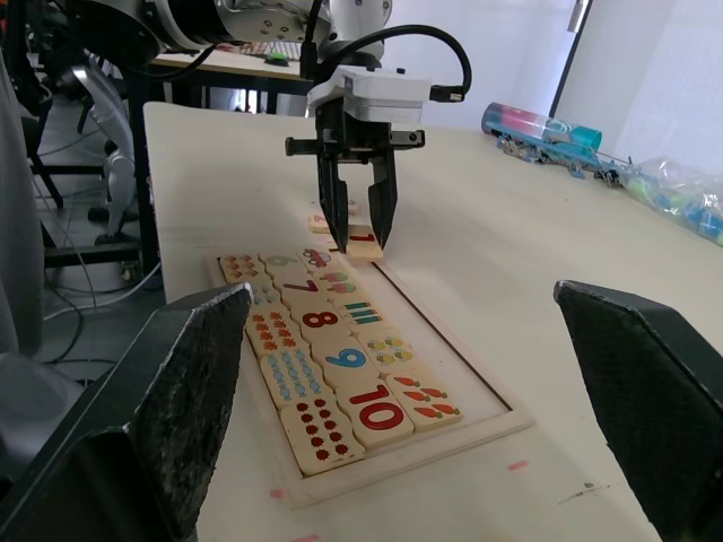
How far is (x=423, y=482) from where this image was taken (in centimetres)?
18.5

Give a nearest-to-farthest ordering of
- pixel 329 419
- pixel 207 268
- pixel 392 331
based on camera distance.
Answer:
pixel 329 419
pixel 392 331
pixel 207 268

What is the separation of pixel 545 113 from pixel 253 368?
1064 millimetres

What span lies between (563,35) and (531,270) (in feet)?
2.924

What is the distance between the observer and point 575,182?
2.274 ft

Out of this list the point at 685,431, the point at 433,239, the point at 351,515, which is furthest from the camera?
the point at 433,239

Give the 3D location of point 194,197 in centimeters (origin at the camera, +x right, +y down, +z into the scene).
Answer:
(-15.6, -6.8, 41.0)

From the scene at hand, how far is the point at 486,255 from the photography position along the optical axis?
1.290 feet

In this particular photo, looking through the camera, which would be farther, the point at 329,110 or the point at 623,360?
the point at 329,110

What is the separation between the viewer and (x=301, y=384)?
8.54 inches

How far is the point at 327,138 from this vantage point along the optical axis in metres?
0.316

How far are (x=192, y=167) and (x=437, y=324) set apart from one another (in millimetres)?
336

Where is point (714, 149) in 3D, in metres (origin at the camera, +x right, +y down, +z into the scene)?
(0.615, -0.209, 0.753)

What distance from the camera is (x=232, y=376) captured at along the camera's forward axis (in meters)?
0.091

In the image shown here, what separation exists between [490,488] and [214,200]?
13.23 inches

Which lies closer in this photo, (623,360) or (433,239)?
(623,360)

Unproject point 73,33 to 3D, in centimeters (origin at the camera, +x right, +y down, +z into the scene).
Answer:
(-23.4, -19.2, 35.3)

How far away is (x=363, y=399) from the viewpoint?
0.215 metres

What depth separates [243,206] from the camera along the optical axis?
0.409 meters

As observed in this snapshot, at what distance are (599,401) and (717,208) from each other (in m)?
0.616

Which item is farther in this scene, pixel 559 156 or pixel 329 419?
pixel 559 156

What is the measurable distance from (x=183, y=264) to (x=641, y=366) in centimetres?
29.1

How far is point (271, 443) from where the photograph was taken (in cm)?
18.9
